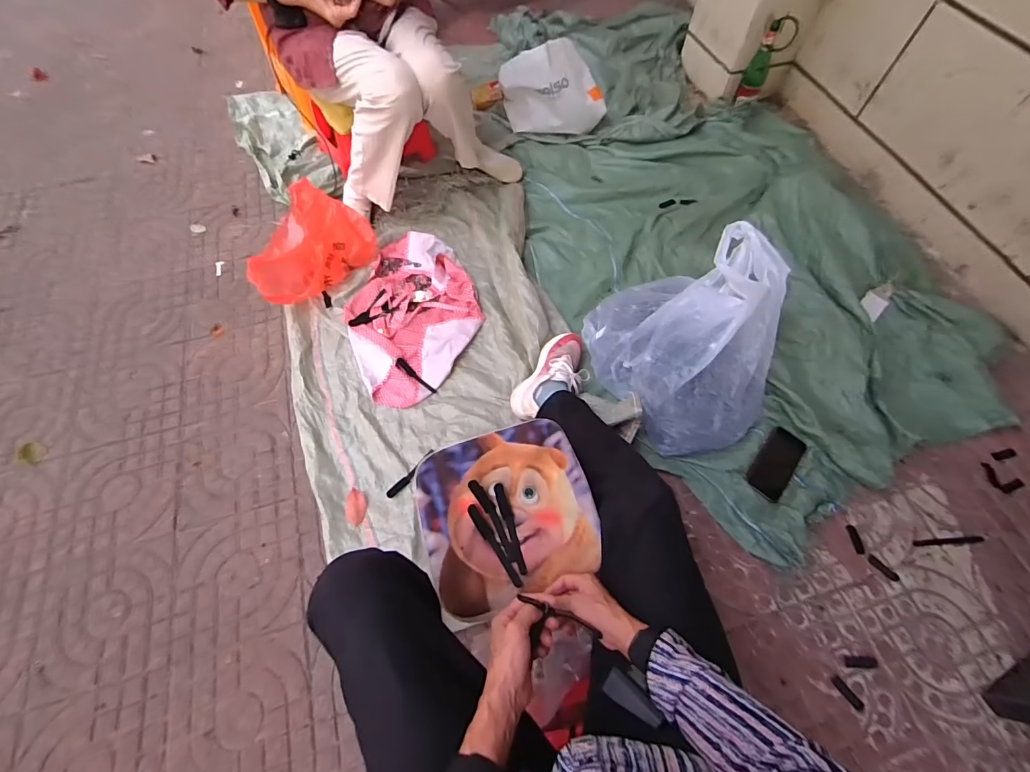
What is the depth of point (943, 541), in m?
0.897
